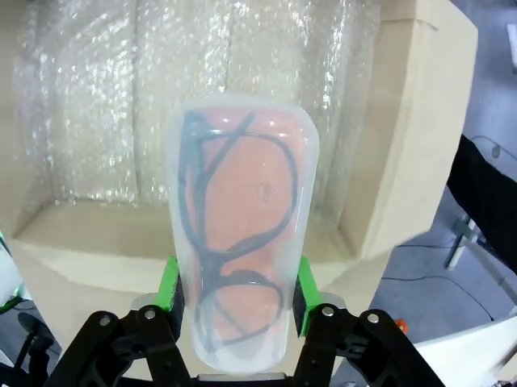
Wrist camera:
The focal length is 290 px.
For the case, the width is 5.8 cm.
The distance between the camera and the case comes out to 11.9 cm.
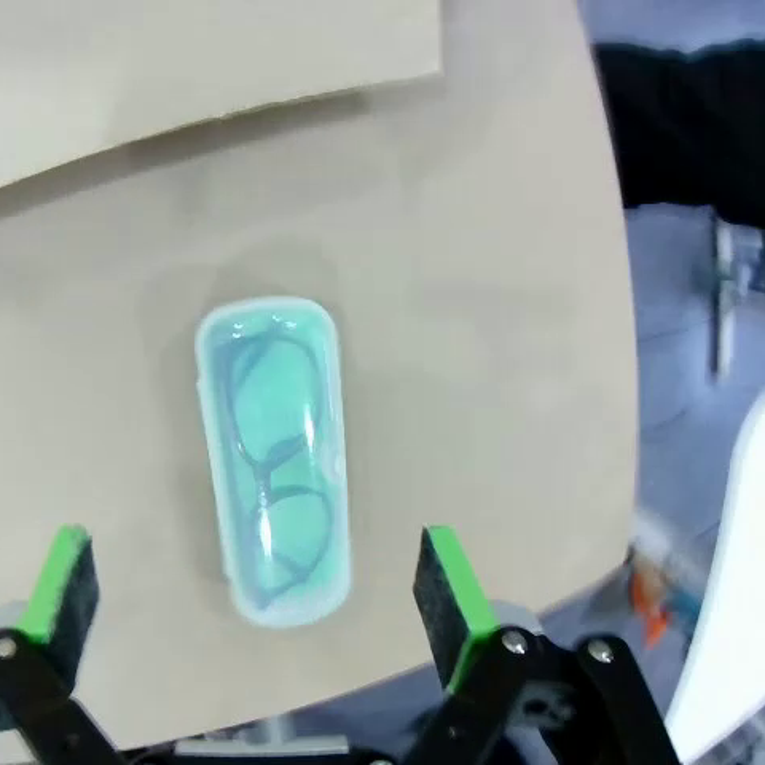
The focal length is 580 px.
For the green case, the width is 6.2 cm.
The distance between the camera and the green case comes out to 25.4 cm.
